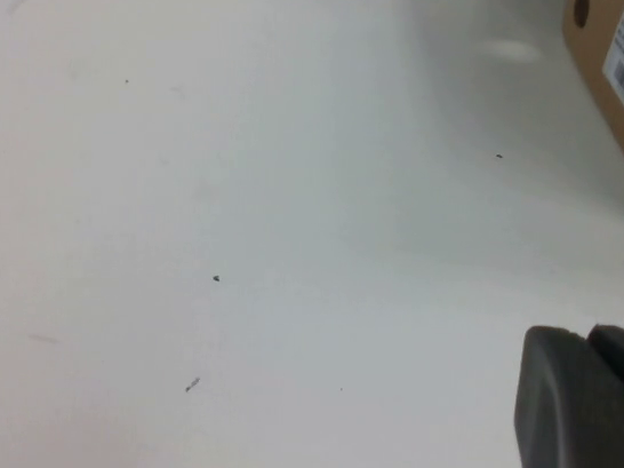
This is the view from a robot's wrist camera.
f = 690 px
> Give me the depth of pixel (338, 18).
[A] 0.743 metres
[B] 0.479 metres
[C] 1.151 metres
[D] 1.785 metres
[B]
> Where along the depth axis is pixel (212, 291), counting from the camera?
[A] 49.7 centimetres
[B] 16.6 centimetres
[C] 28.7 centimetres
[C]
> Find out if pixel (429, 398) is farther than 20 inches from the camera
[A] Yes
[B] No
[B]
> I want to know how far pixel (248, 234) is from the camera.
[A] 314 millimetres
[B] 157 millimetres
[A]
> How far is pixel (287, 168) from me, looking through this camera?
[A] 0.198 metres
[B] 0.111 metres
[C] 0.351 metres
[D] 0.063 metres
[C]
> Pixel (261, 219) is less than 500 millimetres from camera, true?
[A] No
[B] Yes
[B]
